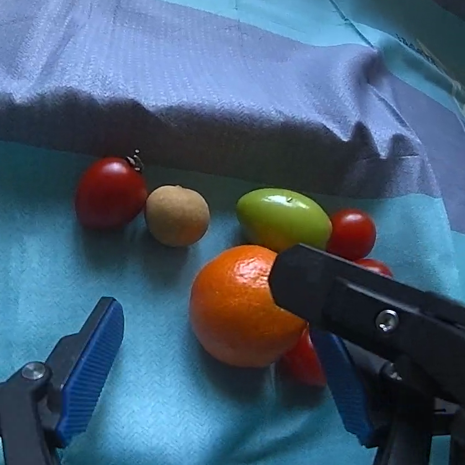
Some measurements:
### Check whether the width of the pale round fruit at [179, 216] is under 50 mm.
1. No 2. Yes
2

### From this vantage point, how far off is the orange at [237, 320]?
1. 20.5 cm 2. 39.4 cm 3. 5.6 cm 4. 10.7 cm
4

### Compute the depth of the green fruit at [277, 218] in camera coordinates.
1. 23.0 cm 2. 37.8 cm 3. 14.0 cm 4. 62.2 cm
3

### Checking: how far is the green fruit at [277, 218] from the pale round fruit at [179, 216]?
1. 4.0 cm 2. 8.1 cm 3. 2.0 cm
1

